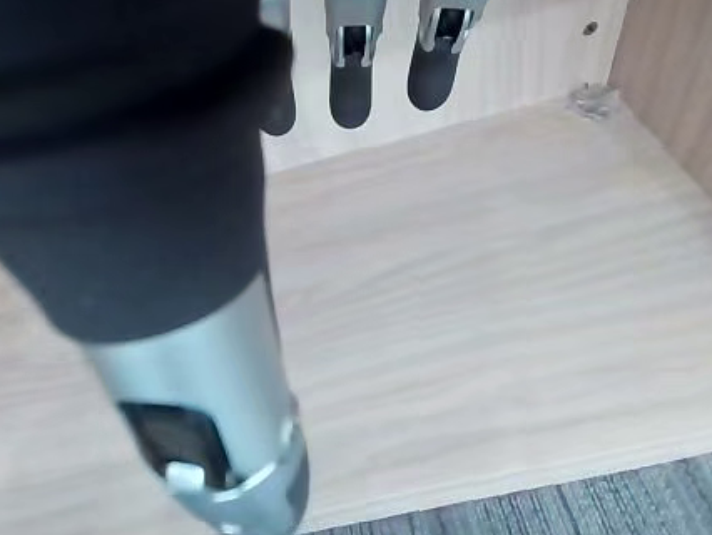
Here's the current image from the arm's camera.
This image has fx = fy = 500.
the spot at column 15, row 32 depth (from camera):
33 mm
the spot at column 224, row 126 distance from lens:
44 mm
depth of the spot at column 559, row 193:
384 mm
d(the spot at column 15, row 32, the spot at column 559, row 193):
392 mm
the spot at column 266, row 415 z-depth:
62 mm
camera-to-spot at column 325, row 263 distance:
374 mm
